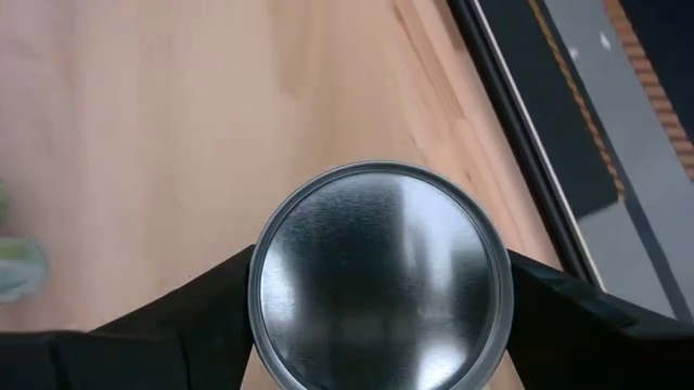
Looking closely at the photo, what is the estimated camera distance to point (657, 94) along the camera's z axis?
58.71 inches

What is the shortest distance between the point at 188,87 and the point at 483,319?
0.205 meters

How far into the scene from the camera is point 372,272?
9.3cm

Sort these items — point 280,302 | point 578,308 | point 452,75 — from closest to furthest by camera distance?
point 578,308
point 280,302
point 452,75

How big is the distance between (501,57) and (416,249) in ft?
1.308

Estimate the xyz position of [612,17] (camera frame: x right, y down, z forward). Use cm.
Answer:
(116.7, -78.1, 152.0)

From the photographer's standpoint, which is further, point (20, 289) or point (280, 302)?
point (20, 289)

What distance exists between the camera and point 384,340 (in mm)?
91

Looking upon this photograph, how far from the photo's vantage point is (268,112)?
0.219 metres

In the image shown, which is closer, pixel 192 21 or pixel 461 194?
pixel 461 194

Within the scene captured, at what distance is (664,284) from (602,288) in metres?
1.386

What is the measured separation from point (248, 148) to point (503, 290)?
0.167 meters

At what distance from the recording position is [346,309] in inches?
3.61

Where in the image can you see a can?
(380, 275)

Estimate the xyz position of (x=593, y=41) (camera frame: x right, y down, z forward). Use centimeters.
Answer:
(106.4, -66.2, 148.6)

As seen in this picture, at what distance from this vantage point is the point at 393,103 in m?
0.233

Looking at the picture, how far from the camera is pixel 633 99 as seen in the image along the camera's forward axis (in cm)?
146.9

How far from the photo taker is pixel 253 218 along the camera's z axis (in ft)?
0.681
